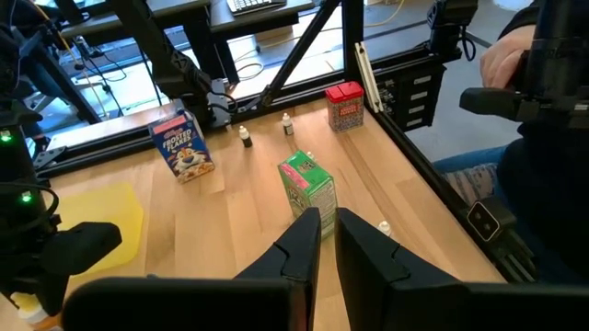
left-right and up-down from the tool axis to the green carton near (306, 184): right by 0.1 cm and down by 8.8 cm
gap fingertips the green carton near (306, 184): 25.8 cm
